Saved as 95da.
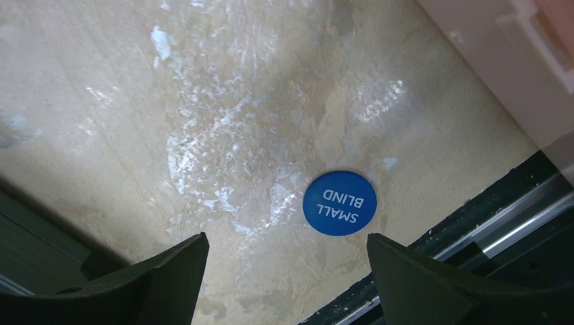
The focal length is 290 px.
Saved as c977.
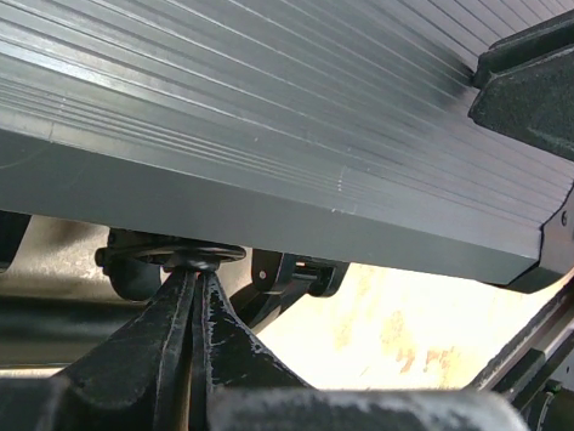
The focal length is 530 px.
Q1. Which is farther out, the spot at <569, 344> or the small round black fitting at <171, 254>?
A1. The spot at <569, 344>

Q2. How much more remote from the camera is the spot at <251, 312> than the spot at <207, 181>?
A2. 103 mm

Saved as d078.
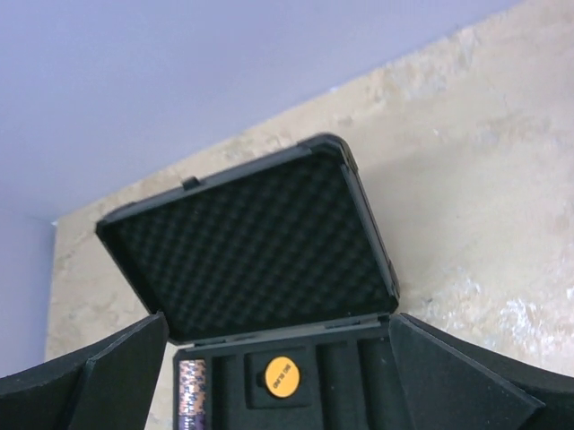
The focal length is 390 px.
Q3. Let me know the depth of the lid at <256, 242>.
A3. 456 mm

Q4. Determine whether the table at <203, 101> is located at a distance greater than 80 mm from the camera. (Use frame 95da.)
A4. Yes

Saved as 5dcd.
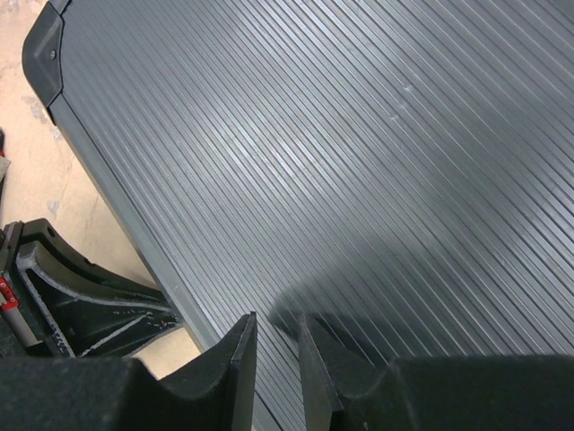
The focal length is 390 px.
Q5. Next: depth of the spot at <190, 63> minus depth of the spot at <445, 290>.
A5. 39 mm

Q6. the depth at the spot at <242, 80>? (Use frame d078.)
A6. 595 mm

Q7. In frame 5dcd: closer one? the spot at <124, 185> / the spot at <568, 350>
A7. The spot at <568, 350>

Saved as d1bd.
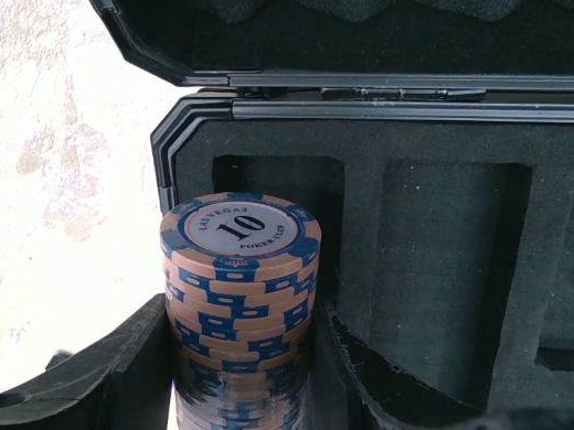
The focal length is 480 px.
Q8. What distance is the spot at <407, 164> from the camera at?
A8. 156 mm

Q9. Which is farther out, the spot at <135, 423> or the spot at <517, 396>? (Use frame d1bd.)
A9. The spot at <517, 396>

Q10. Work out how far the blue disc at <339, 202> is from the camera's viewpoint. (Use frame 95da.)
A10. 194 mm

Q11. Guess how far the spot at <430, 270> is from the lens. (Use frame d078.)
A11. 480 mm

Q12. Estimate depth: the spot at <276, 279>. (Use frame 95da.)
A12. 227 mm

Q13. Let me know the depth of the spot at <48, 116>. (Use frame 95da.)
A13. 176 mm

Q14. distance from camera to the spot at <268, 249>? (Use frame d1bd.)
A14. 109 mm

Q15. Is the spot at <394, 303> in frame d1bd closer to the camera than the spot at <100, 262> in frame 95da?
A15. Yes

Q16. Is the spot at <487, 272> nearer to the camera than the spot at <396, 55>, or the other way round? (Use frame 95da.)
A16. The spot at <396, 55>

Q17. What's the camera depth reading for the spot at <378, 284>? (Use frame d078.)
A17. 436 mm

